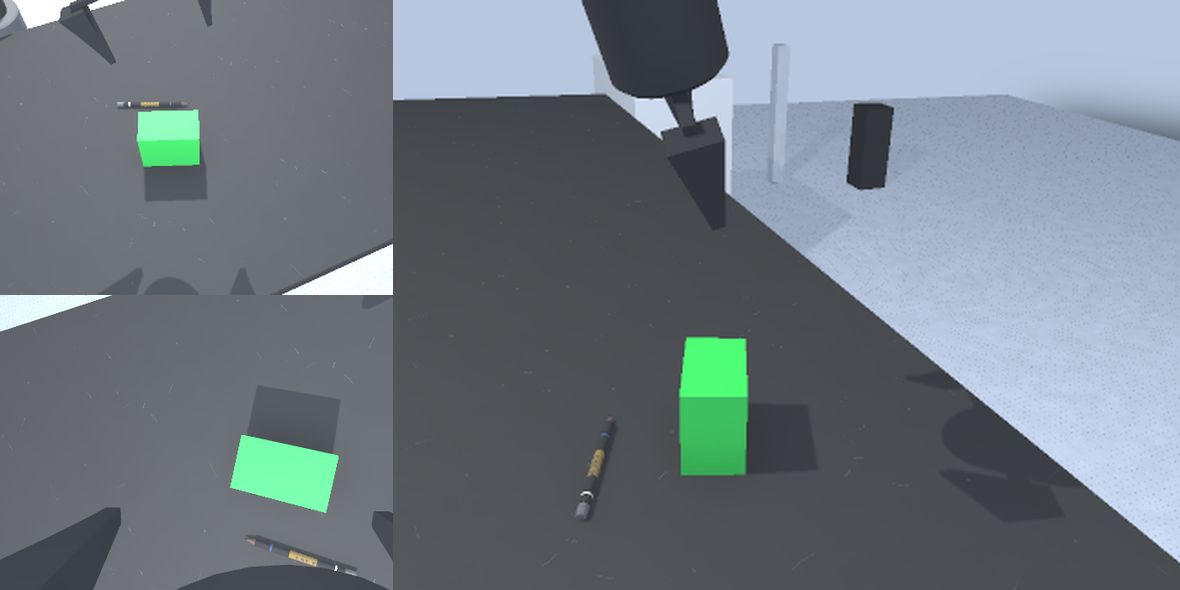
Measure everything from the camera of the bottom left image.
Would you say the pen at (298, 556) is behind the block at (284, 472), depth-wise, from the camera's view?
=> yes
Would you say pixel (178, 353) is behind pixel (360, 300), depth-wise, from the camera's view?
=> yes
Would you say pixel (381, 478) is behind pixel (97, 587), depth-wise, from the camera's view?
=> no
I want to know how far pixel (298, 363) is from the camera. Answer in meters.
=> 0.339 m
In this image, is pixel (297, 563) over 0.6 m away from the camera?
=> no
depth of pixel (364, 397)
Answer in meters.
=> 0.317 m
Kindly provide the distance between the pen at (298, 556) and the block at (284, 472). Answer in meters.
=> 0.109 m
